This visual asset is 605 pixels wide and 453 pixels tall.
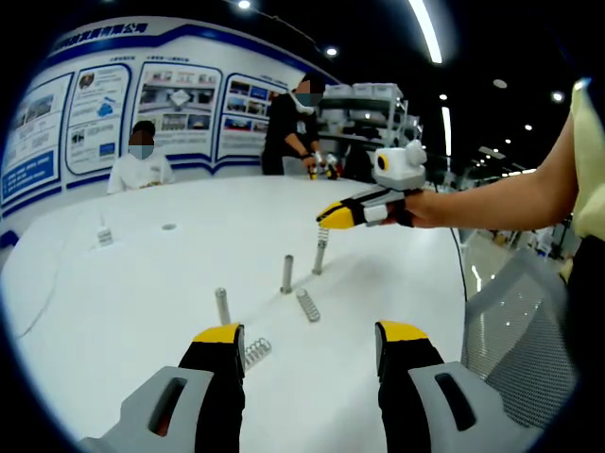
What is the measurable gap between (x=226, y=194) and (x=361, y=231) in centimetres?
52.6

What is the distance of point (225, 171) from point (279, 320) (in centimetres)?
238.3

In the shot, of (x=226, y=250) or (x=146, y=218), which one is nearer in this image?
(x=226, y=250)

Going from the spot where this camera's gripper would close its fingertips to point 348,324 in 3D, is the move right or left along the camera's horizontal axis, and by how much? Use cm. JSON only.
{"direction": "right", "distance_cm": 5.1}

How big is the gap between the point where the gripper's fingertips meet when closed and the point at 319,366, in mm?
101

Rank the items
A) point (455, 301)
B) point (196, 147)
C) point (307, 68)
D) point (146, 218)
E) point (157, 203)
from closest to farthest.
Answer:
point (455, 301) → point (146, 218) → point (157, 203) → point (196, 147) → point (307, 68)

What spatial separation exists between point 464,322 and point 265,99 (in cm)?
282.6

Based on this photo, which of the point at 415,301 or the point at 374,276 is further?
the point at 374,276

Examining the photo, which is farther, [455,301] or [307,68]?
[307,68]

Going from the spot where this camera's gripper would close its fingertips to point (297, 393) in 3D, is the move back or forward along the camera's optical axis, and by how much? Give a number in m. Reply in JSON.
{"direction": "forward", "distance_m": 0.027}

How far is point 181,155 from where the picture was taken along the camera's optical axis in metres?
1.73

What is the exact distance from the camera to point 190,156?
181.8cm

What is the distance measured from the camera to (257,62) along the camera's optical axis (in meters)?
1.80

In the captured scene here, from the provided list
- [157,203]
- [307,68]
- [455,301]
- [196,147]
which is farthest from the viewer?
[307,68]

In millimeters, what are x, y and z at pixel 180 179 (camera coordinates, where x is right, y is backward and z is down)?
(-1384, -1833, -568)

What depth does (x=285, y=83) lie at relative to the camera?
2253mm

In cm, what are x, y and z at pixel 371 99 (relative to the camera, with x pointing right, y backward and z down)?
(79.0, -194.1, -159.2)

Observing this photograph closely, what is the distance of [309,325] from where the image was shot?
22.9 centimetres

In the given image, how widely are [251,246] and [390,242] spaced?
1.194 feet

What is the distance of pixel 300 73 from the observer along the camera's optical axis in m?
2.33

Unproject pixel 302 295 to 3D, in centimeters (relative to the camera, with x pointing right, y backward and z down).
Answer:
(-0.6, -26.8, 8.9)

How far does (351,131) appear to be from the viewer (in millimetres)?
2278

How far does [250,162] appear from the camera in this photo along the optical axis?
8.054 feet

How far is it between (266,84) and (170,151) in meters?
1.48

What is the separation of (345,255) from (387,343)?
33.9 centimetres

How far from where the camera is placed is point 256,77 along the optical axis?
75.74 inches

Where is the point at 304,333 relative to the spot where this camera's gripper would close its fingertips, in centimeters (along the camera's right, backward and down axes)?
(-0.5, -10.0, 6.3)
